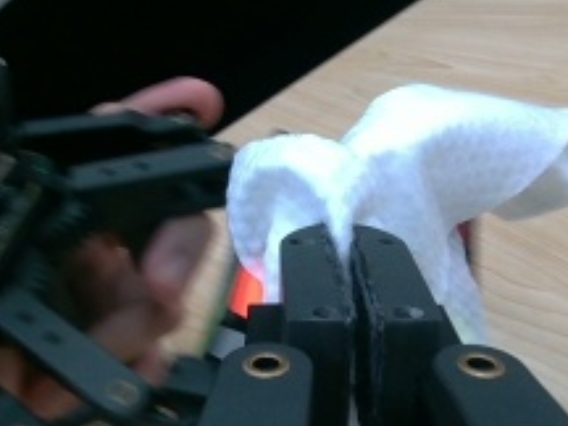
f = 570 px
(1) The white wipe at <416, 172> — depth? Give it in millimeters.
Solution: 103
(2) What's the z-distance of point <422, 190> from the camera? Give it in millimeters.
Solution: 103
(3) is point <256, 51> further away than 2000 millimeters from cam
Write 1 for yes and 0 for no.
Solution: 0
(4) Quick one: depth of point <22, 209>? Give it in millimeters.
Solution: 152
(5) Point <532, 285> vs point <469, 161>: is the first one nearer the camera? Write 1 for yes and 0 for no.
Solution: 0
(6) Depth reading at point <80, 385>? Give it in millimeters.
Solution: 125
